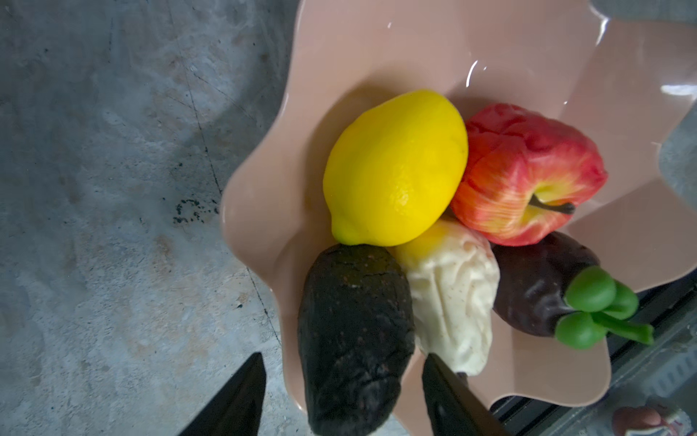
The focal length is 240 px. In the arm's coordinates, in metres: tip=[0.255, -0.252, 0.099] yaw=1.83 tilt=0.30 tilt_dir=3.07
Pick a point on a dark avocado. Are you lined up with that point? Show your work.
Dark avocado: at (354, 317)
Going straight down, the gripper lands at: (341, 365)
Offset right in the image ≈ 0.005 m
Offset up in the image ≈ 0.015 m
Image right, in the arm's axes = (cos(yaw), sin(yaw)) = (cos(1.83), sin(1.83)) = (-0.256, 0.967)
Image up, in the arm's axes = (-sin(yaw), cos(yaw)) = (-0.967, -0.256)
Move = offset right × image right + offset up × image up = 0.005 × (-0.256, 0.967) + 0.015 × (-0.967, -0.256) = (-0.016, 0.001) m
New position = tip + move = (0.255, -0.252) + (-0.016, 0.001) = (0.239, -0.251) m
Distance to move = √((-0.016)² + 0.001²) = 0.016 m
Lined up (within 0.02 m)? 0.016 < 0.02, so yes
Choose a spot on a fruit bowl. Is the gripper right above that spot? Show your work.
Fruit bowl: at (541, 55)
Going straight down, the gripper lands at: (341, 365)
Offset right in the image ≈ 0.117 m
Offset up in the image ≈ 0.128 m
Image right, in the arm's axes = (cos(yaw), sin(yaw)) = (cos(1.83), sin(1.83)) = (-0.256, 0.967)
Image up, in the arm's axes = (-sin(yaw), cos(yaw)) = (-0.967, -0.256)
Move = offset right × image right + offset up × image up = 0.117 × (-0.256, 0.967) + 0.128 × (-0.967, -0.256) = (-0.154, 0.080) m
New position = tip + move = (0.255, -0.252) + (-0.154, 0.080) = (0.101, -0.172) m
Distance to move = √((-0.154)² + 0.080²) = 0.174 m
Lined up (within 0.02 m)? 0.174 ≥ 0.02, so no
